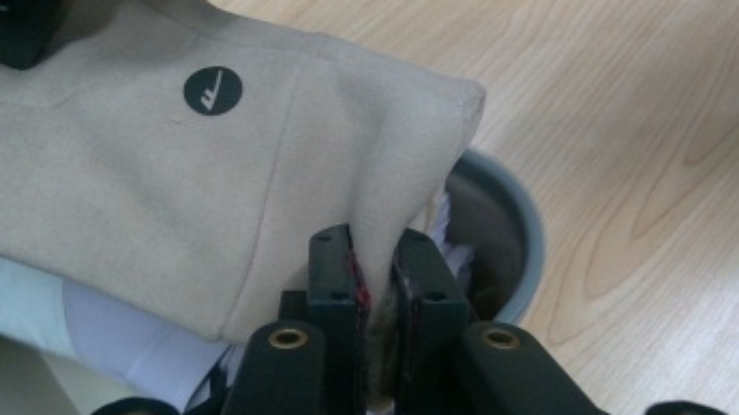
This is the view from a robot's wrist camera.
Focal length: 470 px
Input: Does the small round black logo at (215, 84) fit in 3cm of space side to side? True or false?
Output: true
